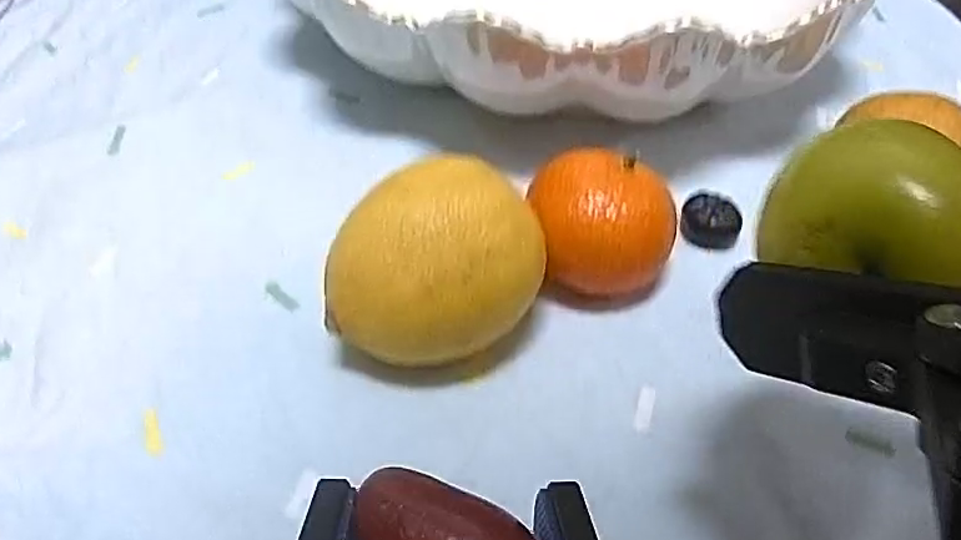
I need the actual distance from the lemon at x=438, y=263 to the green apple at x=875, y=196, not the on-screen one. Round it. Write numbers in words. Eleven centimetres
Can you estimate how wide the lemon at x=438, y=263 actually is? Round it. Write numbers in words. Six centimetres
